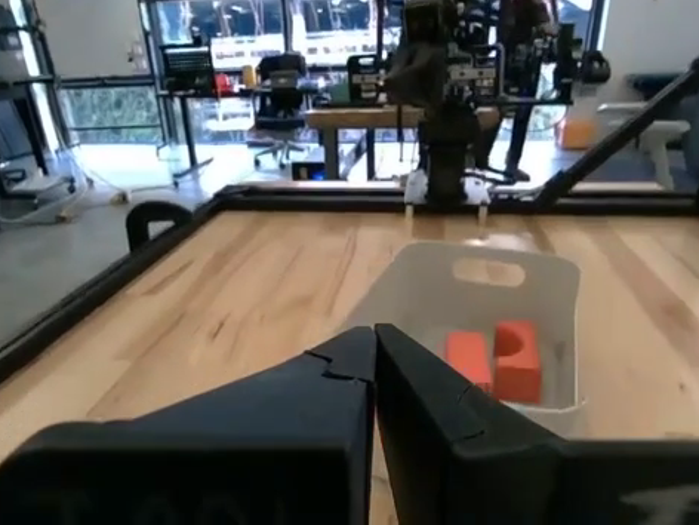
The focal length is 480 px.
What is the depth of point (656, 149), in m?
1.633
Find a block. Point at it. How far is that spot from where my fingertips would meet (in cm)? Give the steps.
Where the fingertips would meet: at (370, 346), depth: about 11.0 cm
Block: at (517, 362), depth: about 33.3 cm
Ahead = object depth - fingertip depth = 33.3 - 11.0 = 22.3 cm
Right of the fingertips: about 12.3 cm
Down from the fingertips: about 5.0 cm
Distance = sqrt(ahead^2 + right^2 + down^2) = sqrt(22.3^2 + 12.3^2 + 5.0^2) = 26.0 cm
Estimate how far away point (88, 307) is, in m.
0.490
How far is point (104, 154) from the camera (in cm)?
490.6
